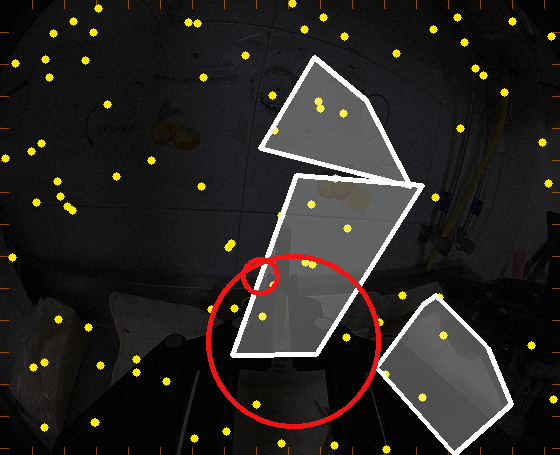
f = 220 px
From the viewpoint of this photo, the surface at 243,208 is 280 mm away.
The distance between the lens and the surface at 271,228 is 305 mm.
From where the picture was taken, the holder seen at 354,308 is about 293 mm away.
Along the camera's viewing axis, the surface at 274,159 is 262 mm out.
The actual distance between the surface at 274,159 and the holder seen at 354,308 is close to 239 mm.
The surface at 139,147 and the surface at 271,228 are 212 mm apart.
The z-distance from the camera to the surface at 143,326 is 262 mm.
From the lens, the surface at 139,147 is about 208 mm away.
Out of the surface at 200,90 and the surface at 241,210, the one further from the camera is the surface at 241,210.
